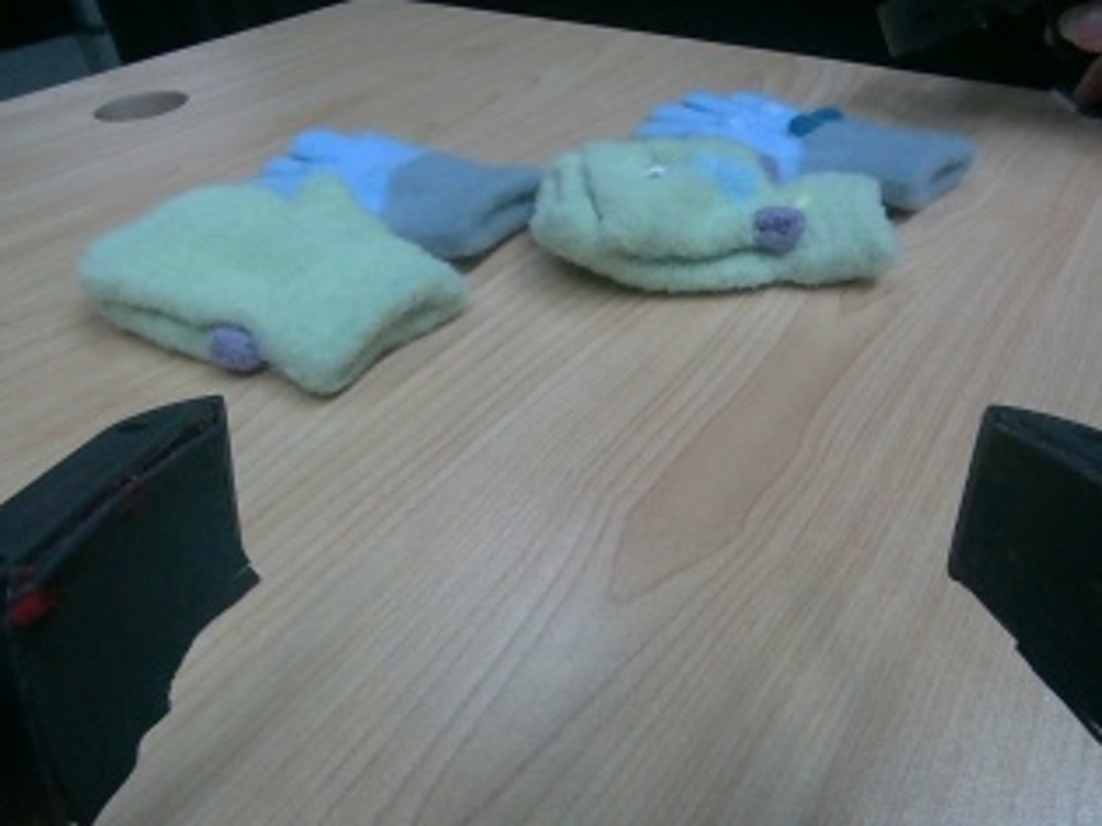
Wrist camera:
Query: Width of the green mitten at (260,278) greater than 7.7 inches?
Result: No
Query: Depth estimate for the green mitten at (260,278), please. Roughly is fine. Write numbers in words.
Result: Nine inches
